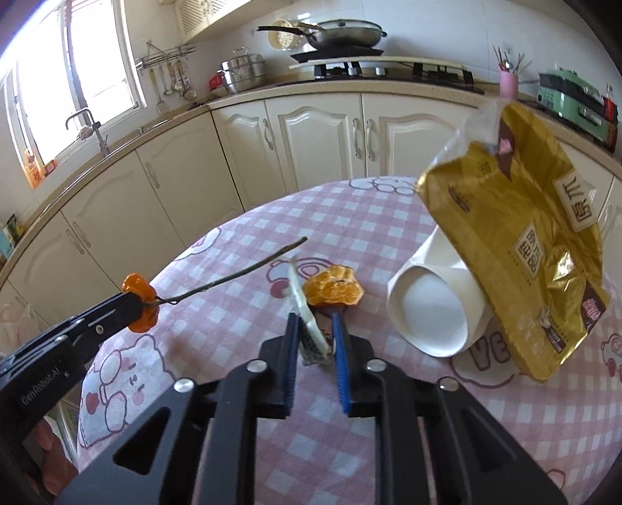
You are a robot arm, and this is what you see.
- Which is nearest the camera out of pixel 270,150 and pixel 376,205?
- Pixel 376,205
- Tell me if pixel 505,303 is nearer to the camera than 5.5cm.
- No
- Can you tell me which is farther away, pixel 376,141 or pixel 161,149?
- Pixel 161,149
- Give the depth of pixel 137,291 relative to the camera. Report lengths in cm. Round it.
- 13cm
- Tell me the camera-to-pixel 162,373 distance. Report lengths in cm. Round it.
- 13cm
